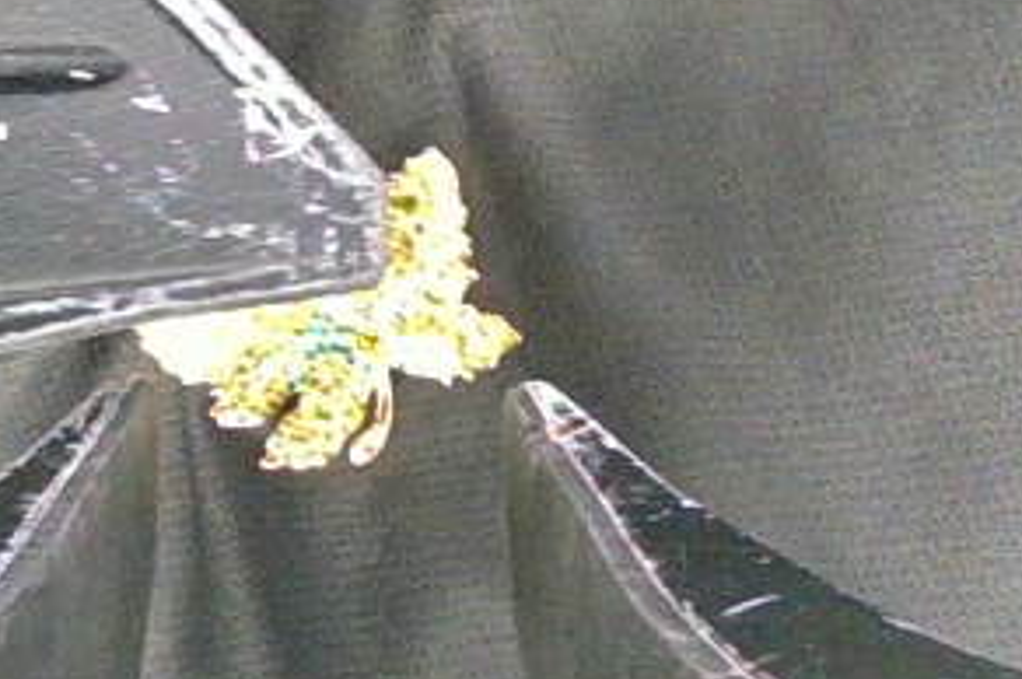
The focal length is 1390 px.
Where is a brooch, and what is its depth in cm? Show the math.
Pixel: (351, 330)
Opposite edges: (214, 420), (472, 258)
Size in the image = √((472 - 214)² + (420 - 258)²) = 305 px
Physical size ≈ 4.0 cm
Distance = focal length × physical size / size in the image = 1390 × 4.0 / 305 = 18.2 cm
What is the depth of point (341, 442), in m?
0.183
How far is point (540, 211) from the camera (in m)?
0.184
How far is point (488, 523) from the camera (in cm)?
18.0
